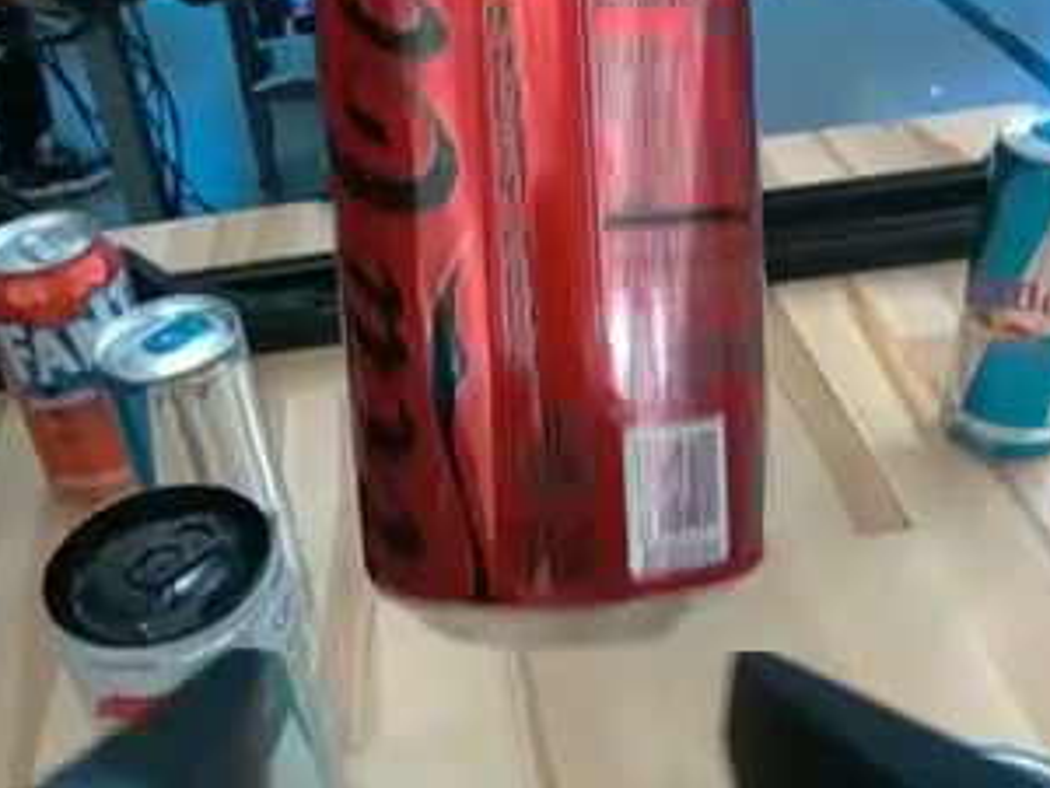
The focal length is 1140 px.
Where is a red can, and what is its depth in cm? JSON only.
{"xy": [540, 246], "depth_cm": 14.6}
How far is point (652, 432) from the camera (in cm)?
14.9
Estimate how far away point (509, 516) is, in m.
0.153
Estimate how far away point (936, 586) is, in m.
0.435
